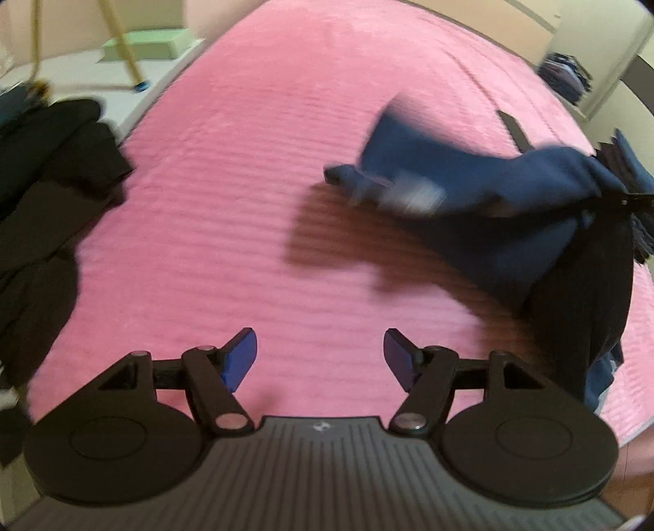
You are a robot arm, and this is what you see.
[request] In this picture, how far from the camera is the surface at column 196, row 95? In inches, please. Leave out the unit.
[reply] 13.5
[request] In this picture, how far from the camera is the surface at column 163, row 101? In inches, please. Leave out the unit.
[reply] 13.2
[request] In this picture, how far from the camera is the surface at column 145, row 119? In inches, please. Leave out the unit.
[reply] 12.5
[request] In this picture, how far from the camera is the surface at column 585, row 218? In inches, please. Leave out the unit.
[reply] 9.0
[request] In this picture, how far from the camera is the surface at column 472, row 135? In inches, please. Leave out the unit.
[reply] 17.2
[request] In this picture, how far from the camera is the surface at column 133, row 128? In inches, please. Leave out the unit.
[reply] 12.8
